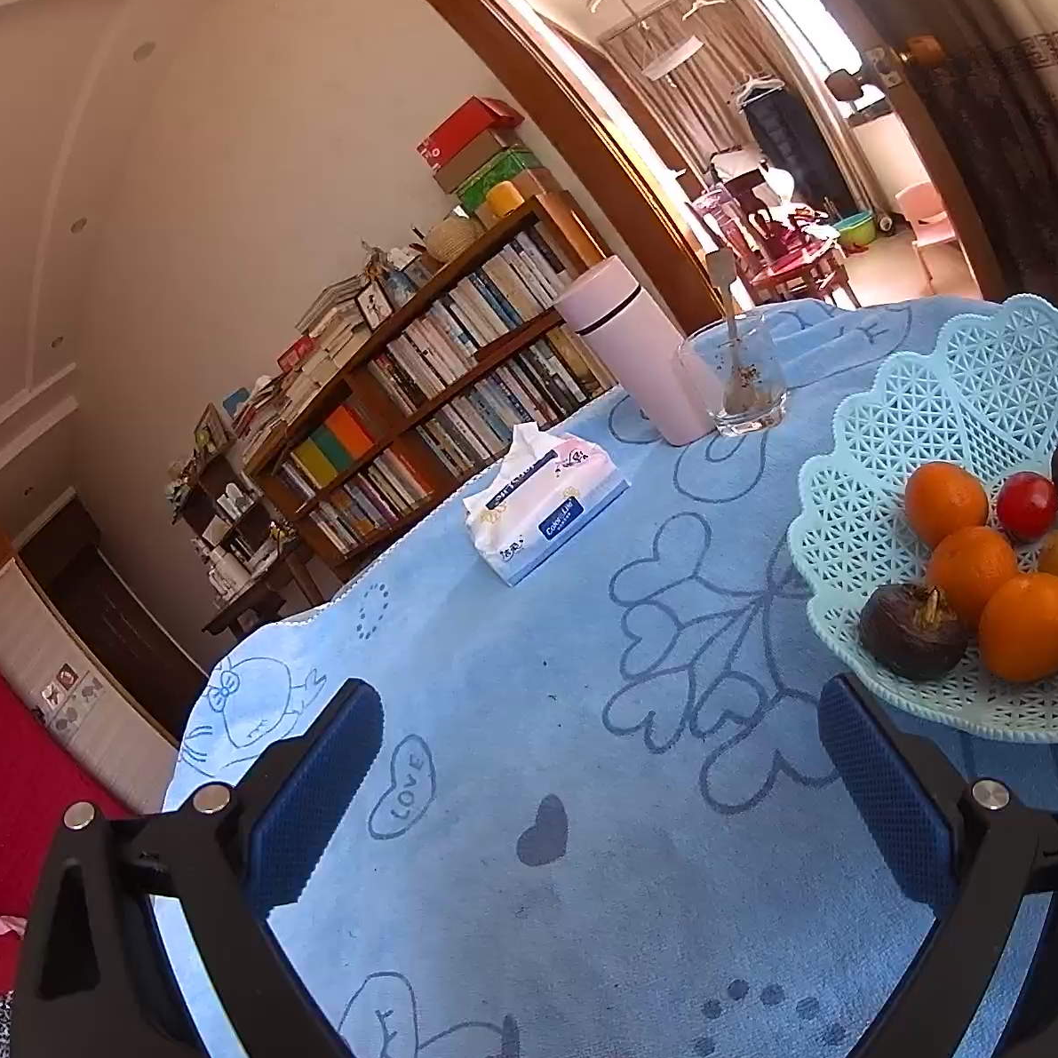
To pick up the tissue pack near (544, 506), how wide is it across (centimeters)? It's about 12.4 cm across.
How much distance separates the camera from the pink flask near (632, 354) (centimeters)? Estimated at 40.5 cm.
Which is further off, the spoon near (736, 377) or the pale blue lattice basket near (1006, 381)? The spoon is more distant.
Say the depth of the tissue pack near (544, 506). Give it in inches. Looks like 16.5 in.
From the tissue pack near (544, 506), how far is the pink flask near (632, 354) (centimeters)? Just about 13.6 cm.
